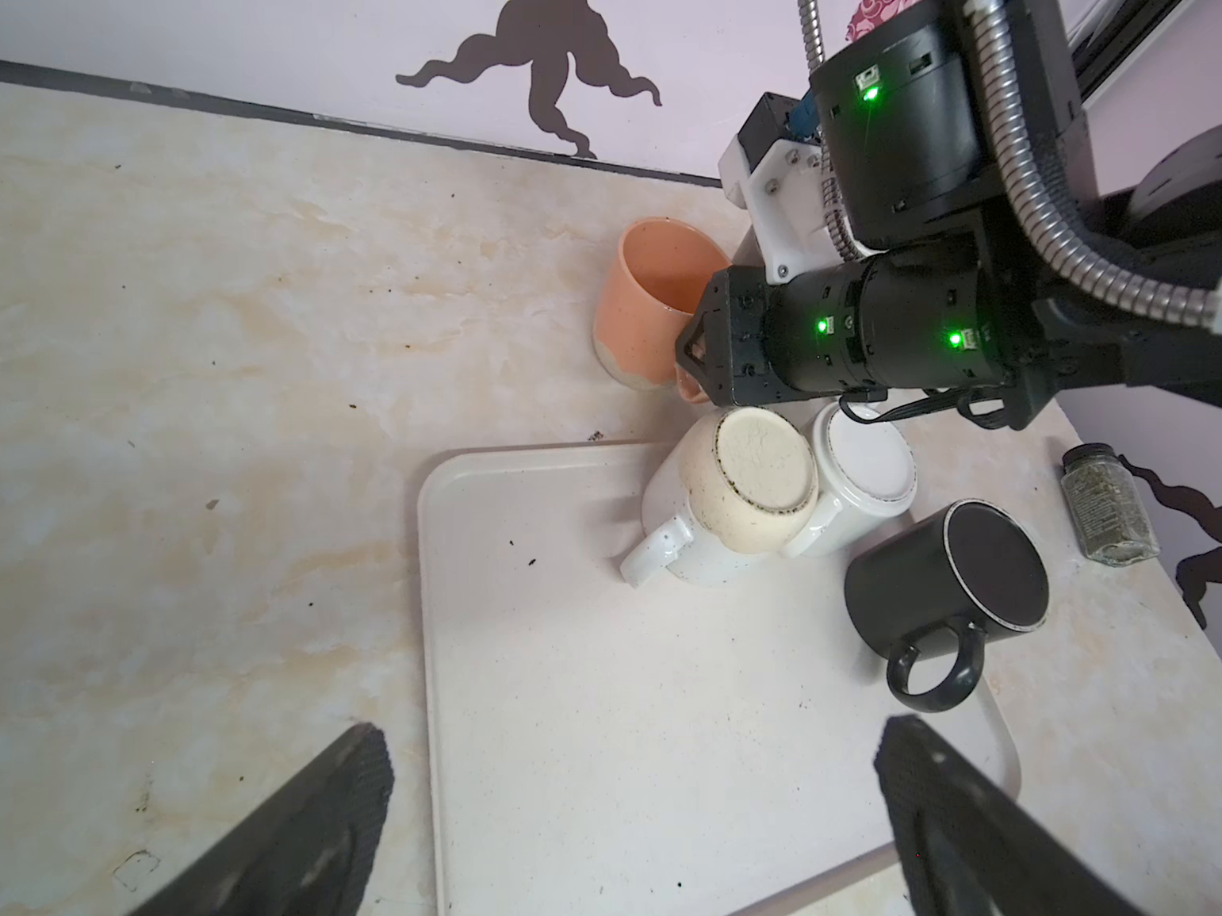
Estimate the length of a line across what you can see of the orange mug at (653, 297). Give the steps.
Real size ≈ 12.0 cm
Opposite edges: (617, 379), (687, 224)
Size in the image = √((687 − 617)² + (379 − 224)²) = 170 px
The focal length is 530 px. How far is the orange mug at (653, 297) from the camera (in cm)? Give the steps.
Distance from the camera = focal length × real size ÷ size in the image = 530 × 12.0 ÷ 170 = 37.4 cm
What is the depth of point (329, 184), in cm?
42.4
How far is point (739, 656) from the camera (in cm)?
35.1
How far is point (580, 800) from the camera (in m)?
0.285
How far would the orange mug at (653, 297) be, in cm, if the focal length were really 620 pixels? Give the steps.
Distance from the camera = focal length × real size ÷ size in the image = 620 × 12.0 ÷ 170 = 43.8 cm
